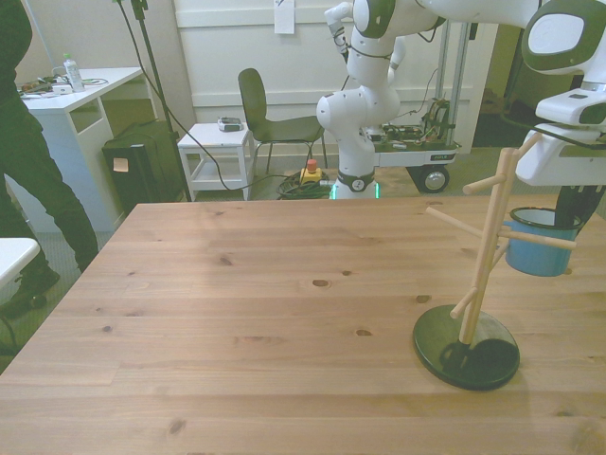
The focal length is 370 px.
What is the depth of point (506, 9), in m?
0.611
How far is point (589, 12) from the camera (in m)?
0.428
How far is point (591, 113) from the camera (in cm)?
42.7
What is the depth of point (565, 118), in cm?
43.5
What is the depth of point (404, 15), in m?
0.746
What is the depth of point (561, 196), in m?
0.522
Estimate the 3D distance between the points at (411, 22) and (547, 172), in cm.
46.9
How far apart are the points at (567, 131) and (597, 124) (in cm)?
3.1
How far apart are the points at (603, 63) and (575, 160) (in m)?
0.113
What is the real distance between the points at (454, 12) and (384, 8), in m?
0.151
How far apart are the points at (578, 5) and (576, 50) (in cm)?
5.2
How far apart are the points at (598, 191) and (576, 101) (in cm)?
14.2
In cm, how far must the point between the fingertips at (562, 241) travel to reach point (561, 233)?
1.9
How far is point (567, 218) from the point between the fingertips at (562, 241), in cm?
4.6
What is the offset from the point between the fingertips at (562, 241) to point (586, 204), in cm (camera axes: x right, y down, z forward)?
0.6, -5.3, -3.8
